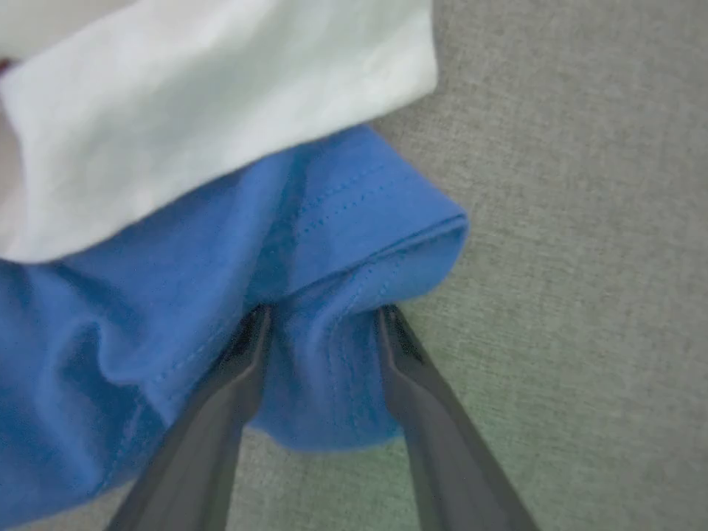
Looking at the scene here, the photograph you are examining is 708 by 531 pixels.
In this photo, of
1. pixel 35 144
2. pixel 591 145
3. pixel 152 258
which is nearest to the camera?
pixel 35 144

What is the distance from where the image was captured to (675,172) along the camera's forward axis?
0.11 metres

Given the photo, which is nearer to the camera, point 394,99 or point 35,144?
point 35,144

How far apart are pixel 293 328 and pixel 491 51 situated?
0.10 m

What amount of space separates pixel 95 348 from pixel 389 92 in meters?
0.09

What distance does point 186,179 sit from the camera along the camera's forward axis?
0.08m

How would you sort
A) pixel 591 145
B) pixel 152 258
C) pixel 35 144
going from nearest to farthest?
pixel 35 144, pixel 152 258, pixel 591 145

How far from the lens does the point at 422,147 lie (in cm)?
10.1

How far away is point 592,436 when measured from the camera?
10.4cm

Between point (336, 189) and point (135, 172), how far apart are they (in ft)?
0.15

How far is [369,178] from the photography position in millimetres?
94

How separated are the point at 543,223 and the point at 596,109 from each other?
39 millimetres

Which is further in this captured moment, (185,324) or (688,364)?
(688,364)

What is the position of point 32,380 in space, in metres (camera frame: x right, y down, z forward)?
(-0.078, 0.028, 0.080)

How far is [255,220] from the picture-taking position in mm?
84

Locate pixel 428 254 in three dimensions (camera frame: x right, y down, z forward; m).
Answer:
(0.019, -0.003, 0.096)

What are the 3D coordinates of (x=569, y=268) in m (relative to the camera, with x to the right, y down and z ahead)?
(0.059, 0.001, 0.105)

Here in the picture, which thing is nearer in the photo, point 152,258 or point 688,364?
point 152,258

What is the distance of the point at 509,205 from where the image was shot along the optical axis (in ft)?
0.34

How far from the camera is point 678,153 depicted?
114mm

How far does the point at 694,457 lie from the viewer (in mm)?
109

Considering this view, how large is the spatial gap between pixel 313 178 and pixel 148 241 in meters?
0.04

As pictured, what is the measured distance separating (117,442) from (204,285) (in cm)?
4.5
